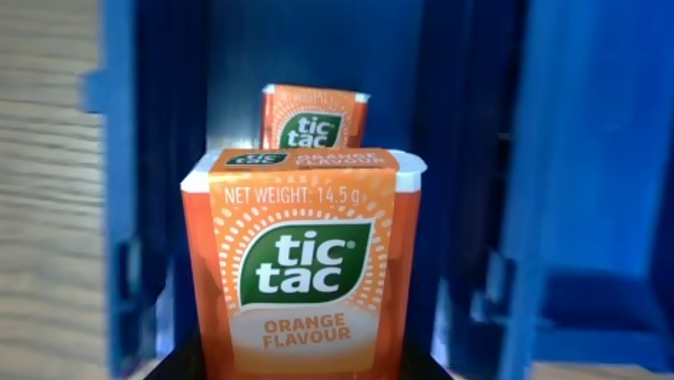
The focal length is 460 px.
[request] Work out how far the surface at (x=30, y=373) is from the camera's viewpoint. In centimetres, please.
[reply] The depth is 18.7 cm.
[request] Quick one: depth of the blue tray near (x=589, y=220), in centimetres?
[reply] Somewhere near 19.9 cm.
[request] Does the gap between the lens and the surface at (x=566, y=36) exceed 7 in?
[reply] No
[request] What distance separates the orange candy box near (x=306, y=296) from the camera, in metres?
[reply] 0.075 m or so.
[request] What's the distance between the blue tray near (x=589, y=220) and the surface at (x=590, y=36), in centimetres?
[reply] I get 7.3 cm.
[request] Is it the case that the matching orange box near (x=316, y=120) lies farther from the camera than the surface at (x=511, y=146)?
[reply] Yes
